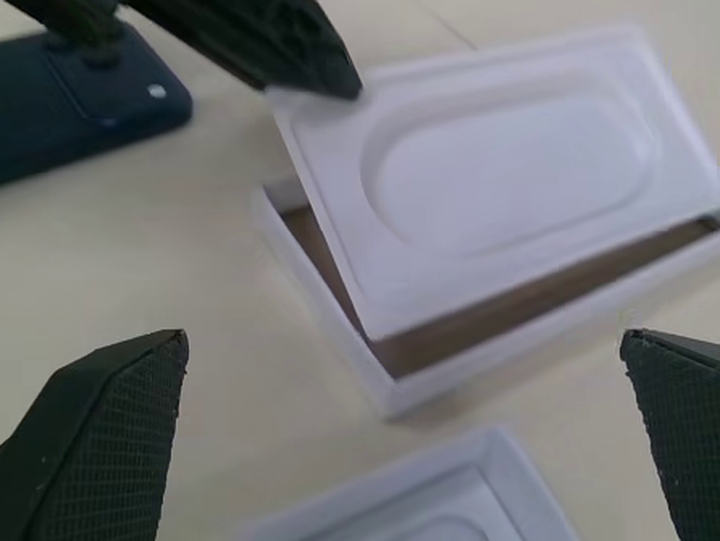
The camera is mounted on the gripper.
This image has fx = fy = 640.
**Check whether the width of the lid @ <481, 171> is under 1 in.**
no

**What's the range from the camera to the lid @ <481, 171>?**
That's 21.2 cm.

